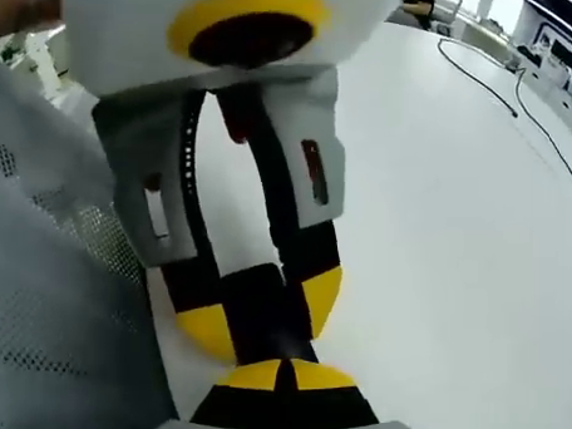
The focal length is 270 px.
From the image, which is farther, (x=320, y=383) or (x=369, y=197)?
(x=369, y=197)

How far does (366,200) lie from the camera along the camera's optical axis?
19.9 cm

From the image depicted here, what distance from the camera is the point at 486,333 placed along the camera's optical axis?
13.9 centimetres

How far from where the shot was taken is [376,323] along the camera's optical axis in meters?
0.146

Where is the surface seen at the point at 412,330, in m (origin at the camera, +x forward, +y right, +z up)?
(0.143, 0.081, -0.072)

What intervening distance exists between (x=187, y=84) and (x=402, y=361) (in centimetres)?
17.5

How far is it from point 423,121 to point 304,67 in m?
0.262

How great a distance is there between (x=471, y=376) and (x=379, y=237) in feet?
0.411

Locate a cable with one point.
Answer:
[540, 127]

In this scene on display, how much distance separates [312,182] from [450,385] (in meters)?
0.157

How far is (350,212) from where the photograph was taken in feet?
0.627

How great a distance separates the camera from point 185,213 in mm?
91

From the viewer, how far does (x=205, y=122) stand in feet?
0.808

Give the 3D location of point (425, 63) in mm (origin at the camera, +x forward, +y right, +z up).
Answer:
(409, 274, 309)

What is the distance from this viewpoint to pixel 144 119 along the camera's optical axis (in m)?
0.071

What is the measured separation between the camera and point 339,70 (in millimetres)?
330

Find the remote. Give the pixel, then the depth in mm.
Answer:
(267, 338), 127 mm

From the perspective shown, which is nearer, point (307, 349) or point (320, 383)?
point (320, 383)

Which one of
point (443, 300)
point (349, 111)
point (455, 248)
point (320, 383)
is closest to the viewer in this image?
point (320, 383)
